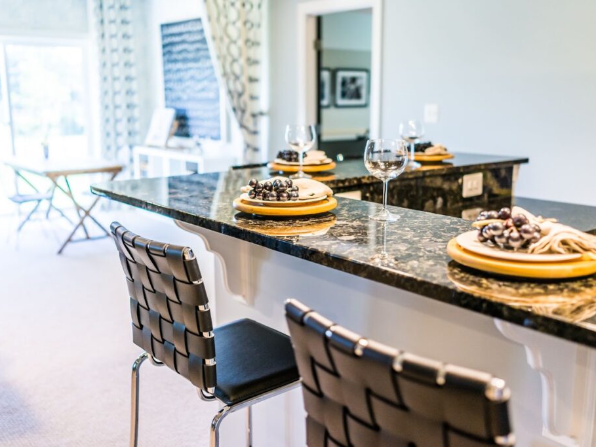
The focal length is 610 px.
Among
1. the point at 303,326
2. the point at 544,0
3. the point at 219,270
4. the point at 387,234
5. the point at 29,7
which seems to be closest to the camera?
the point at 303,326

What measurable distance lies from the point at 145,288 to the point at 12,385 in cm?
185

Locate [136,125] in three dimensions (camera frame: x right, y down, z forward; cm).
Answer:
(-190, -115, 719)

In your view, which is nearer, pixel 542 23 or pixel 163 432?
pixel 163 432

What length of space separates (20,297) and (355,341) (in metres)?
3.91

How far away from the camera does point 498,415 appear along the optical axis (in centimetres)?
78

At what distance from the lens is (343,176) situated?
8.47 feet

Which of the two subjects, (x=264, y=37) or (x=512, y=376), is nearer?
(x=512, y=376)

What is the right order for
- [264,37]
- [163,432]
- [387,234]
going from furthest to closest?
[264,37] → [163,432] → [387,234]

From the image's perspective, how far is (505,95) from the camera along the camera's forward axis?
12.2ft

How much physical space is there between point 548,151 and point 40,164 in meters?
4.22

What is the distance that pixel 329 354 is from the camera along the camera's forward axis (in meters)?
0.95

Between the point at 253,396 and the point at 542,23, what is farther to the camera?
the point at 542,23

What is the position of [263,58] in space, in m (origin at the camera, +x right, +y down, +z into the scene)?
(-0.31, -1.47, 5.45)

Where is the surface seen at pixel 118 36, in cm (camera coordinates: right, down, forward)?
(-201, -210, 687)

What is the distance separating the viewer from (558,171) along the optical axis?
11.6 ft

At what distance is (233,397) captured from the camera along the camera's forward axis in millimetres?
1554

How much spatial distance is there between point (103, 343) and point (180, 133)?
12.4 feet

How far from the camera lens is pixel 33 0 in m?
6.60

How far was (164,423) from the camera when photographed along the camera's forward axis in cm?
271

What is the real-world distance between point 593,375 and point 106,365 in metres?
2.65

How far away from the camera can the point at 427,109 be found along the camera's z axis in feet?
13.7

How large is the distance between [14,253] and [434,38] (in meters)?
3.90
